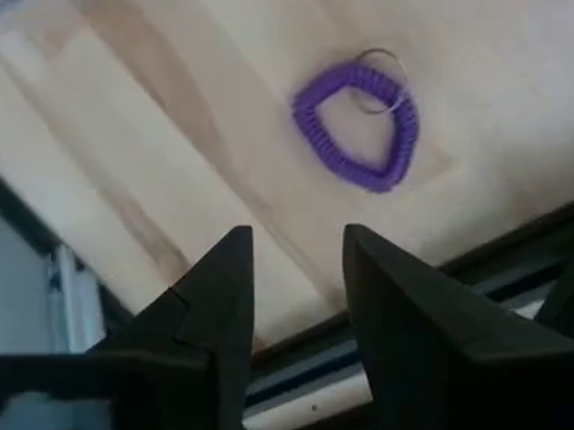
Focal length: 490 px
Prompt: Depth estimate for the purple spring keychain, please. Report lengths in cm. Round it. Use a full sentence.
Response: From the look of it, the purple spring keychain is 18cm from the camera.

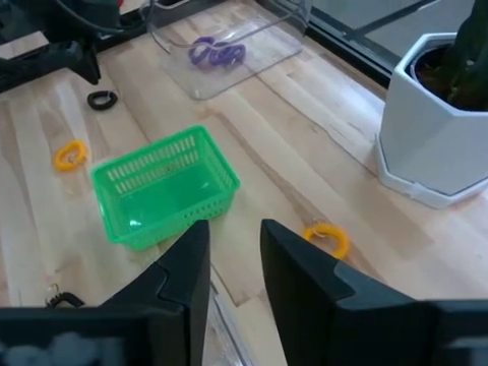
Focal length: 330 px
Prompt: Depth estimate for the orange keychain seen at (x=67, y=162), please. Report lengths in cm. Round it. Use a full sentence.
Response: From the look of it, the orange keychain seen at (x=67, y=162) is 49cm from the camera.

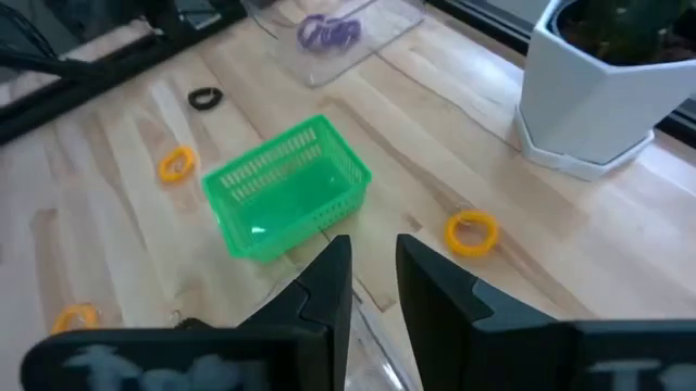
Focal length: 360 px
Prompt: Depth estimate for the orange keychain seen at (x=172, y=173), please. Report lengths in cm. Round it. Use a full sentence.
Response: From the look of it, the orange keychain seen at (x=172, y=173) is 46cm from the camera.

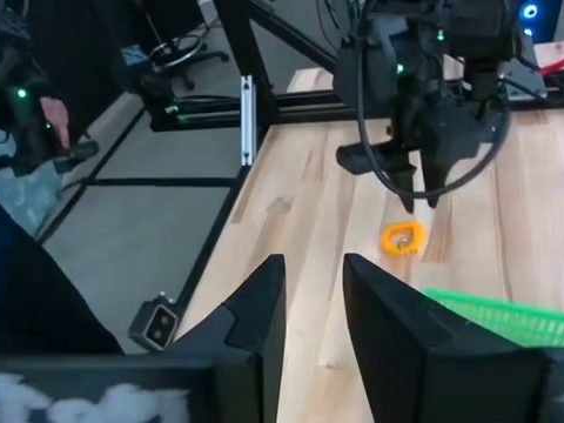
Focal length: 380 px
Prompt: Depth estimate for the green tray, please. Report lengths in cm. Round it. Use a full sentence.
Response: From the look of it, the green tray is 34cm from the camera.

